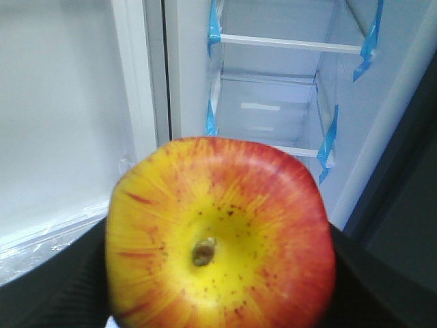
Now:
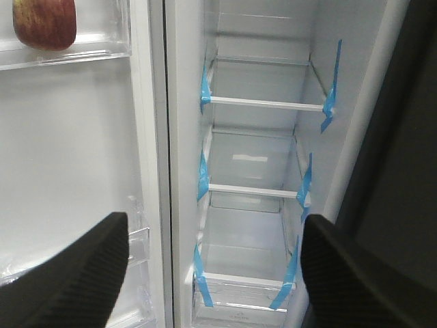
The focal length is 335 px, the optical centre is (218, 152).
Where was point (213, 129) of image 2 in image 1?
[222, 75]
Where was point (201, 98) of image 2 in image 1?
[209, 36]
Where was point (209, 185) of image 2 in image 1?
hidden
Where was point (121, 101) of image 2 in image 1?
[102, 36]
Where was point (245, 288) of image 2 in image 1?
hidden
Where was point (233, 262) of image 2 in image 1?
hidden
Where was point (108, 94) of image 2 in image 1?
[83, 26]
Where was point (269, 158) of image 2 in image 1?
[283, 108]
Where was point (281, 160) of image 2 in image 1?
[298, 111]
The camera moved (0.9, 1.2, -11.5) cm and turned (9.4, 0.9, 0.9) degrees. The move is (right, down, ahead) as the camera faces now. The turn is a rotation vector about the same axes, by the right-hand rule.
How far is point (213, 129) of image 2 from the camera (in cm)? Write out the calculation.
Same point in image 1: (222, 75)
Lens distortion: small
Without the rotation = (222, 75) rotated by (-9.4, -0.9, -0.9) degrees = (216, 131)
Parallax in x = 216 - 213 = 3 px, too small to triangulate
Depth by eye ≈ 110.4 cm
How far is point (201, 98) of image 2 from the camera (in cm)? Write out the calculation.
Same point in image 1: (209, 36)
Lens distortion: small
Without the rotation = (209, 36) rotated by (-9.4, -0.9, -0.9) degrees = (203, 95)
Parallax in y = 95 - 98 = -3 px, too small to triangulate
Depth by eye ≈ 73.6 cm
